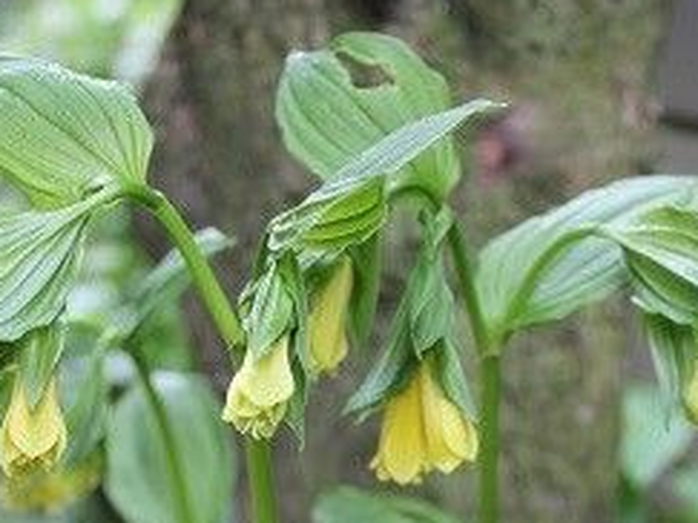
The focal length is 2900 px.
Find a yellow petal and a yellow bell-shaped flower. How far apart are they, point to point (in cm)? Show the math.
Yellow petal: pixel (331, 320), depth: about 98.8 cm
Yellow bell-shaped flower: pixel (423, 432), depth: about 98.9 cm
Gap across the image: about 4.9 cm
Depth gap = 98.9 - 98.8 = 0.1 cm
Distance = sqrt(gap across the image^2 + depth gap^2) = sqrt(4.9^2 + 0.1^2) = 4.9 cm
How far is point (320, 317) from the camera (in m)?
0.987
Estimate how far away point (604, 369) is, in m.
1.278
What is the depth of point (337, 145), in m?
1.025
